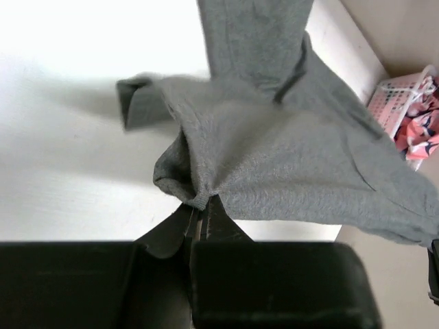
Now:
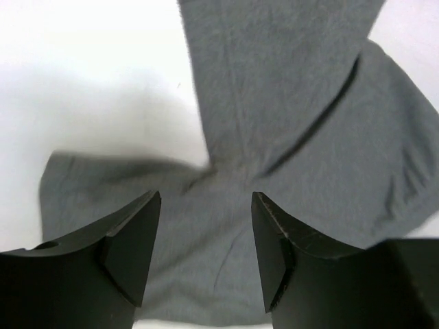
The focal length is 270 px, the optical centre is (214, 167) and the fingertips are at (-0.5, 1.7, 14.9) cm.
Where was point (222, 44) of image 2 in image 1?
[225, 27]
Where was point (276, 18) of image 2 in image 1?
[257, 9]
